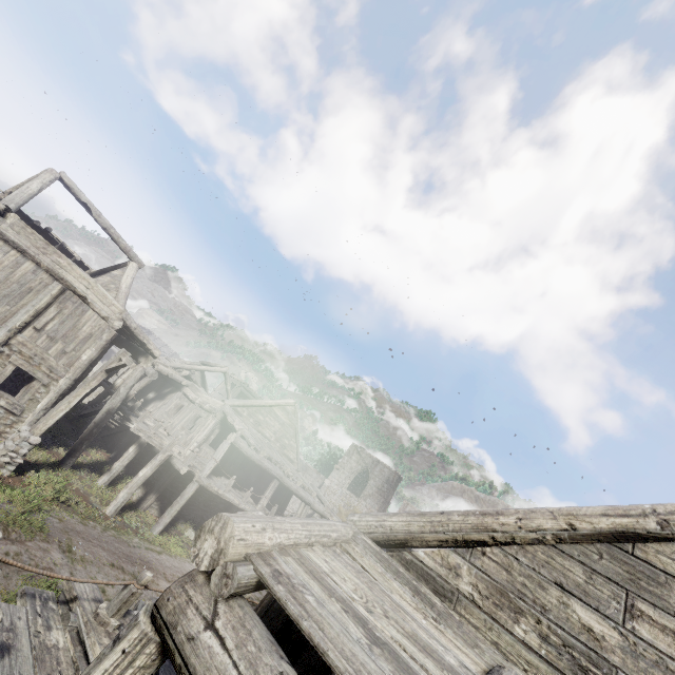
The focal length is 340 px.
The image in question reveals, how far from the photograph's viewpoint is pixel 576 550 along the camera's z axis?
393 centimetres

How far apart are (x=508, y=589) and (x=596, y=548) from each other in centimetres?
110

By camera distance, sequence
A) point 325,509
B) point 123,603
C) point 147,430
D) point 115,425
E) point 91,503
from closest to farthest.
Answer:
point 123,603 → point 325,509 → point 91,503 → point 147,430 → point 115,425

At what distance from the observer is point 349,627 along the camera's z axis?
2721 millimetres

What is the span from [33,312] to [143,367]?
4335 millimetres

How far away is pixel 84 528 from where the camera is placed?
34.5 feet

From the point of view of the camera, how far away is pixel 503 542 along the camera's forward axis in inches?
165

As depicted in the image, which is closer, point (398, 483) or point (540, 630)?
point (540, 630)

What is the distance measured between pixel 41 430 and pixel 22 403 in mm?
2058

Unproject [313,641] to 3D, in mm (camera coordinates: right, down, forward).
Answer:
(-166, 2129, 2361)

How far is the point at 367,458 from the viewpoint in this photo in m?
35.1

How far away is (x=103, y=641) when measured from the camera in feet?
15.1

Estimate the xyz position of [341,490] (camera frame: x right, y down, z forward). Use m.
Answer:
(0.37, 15.33, 33.72)

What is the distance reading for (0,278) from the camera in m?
10.8

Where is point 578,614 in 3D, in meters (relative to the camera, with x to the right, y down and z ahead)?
(2.57, 2.96, 3.61)

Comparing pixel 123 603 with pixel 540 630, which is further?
pixel 123 603

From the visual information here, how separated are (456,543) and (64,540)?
35.3 ft

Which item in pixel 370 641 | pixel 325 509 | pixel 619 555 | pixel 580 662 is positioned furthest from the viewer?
pixel 325 509

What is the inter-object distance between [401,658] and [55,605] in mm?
5250

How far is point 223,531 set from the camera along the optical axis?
2920 millimetres

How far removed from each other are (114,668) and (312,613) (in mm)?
1497

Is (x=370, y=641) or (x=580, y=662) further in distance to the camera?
(x=580, y=662)

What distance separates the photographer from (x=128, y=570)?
10359 millimetres
